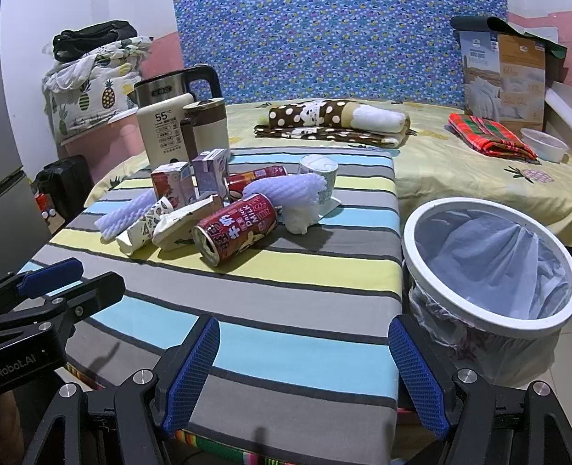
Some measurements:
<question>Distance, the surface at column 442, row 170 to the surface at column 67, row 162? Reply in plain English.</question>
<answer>roughly 58.4 inches</answer>
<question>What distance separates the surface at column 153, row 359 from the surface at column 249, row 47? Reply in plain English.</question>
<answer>approx 64.5 inches</answer>
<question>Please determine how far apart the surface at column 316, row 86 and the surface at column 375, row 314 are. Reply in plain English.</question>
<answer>They're about 58.8 inches apart.</answer>
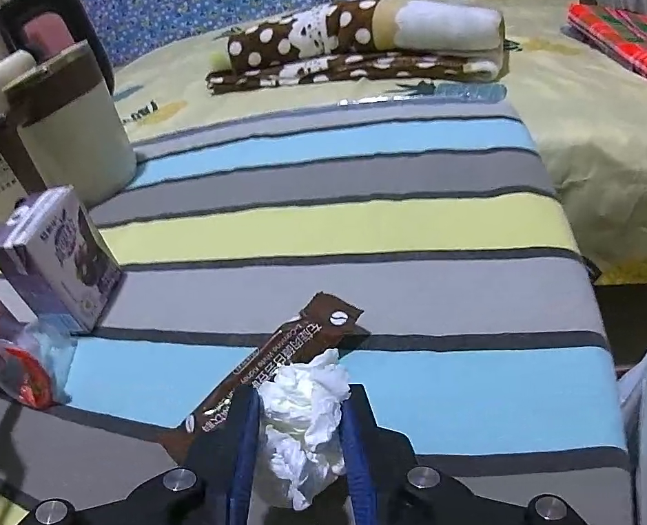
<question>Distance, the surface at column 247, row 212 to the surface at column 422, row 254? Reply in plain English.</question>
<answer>roughly 4.6 inches</answer>
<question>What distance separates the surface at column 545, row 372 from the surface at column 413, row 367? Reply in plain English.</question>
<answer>approx 2.1 inches</answer>
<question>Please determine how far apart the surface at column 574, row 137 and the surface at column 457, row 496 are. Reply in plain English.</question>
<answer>They're about 18.2 inches apart.</answer>
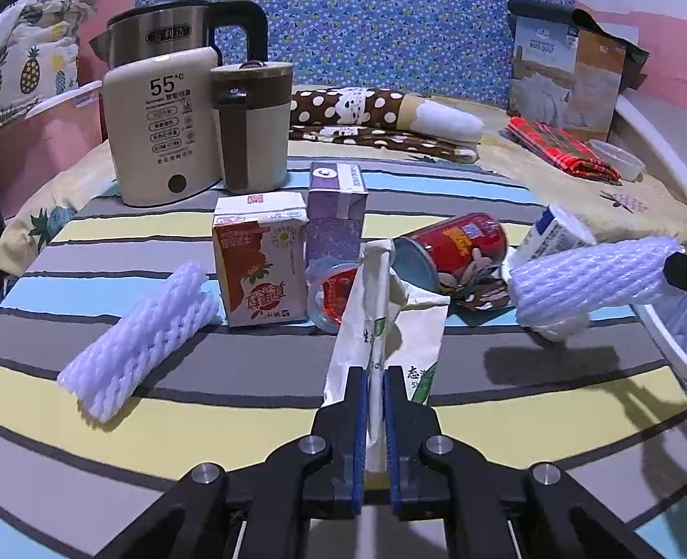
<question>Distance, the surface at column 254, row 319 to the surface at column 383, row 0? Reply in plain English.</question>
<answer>roughly 55.6 inches</answer>
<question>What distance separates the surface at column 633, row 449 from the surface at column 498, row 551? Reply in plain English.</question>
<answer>approx 7.1 inches</answer>
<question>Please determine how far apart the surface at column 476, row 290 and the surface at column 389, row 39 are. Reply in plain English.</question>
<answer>They're about 52.9 inches apart.</answer>
